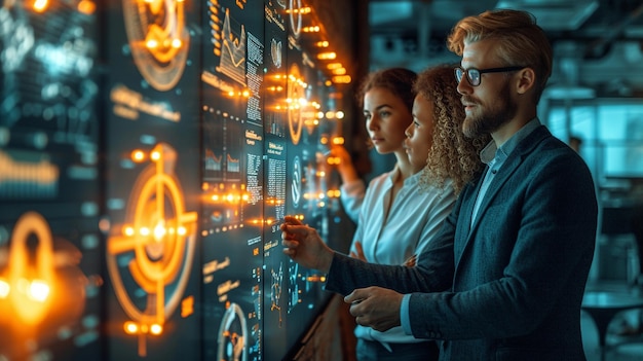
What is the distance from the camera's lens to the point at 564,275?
163 cm

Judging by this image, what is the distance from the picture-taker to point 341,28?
3842mm

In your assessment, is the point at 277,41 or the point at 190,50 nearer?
the point at 190,50

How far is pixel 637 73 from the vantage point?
11.1m

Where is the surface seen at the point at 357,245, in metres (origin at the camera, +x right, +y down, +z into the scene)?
(0.15, 0.27, 2.78)

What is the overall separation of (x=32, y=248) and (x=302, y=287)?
70.0 inches

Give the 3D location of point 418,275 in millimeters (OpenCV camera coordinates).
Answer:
(318, 310, 2195)

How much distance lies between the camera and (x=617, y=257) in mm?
10203

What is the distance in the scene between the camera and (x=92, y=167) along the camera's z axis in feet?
2.69

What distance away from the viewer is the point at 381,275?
2.18 m

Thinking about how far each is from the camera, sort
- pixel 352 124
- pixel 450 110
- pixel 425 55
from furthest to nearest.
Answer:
pixel 425 55, pixel 352 124, pixel 450 110

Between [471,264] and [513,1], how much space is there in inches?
278

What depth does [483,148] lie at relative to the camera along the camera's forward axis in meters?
2.21

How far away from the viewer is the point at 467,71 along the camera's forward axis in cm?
195

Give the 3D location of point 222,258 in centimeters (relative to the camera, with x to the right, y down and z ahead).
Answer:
(-20, 16, 136)

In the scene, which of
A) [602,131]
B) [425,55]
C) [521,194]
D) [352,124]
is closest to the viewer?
[521,194]

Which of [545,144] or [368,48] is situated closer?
[545,144]

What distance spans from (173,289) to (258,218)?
61 cm

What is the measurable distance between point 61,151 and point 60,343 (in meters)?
0.21

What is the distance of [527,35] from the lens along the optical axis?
6.19 feet

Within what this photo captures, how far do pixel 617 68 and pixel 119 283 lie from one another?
11.6 meters

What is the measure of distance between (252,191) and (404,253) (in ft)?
3.17

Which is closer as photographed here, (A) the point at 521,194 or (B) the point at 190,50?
(B) the point at 190,50
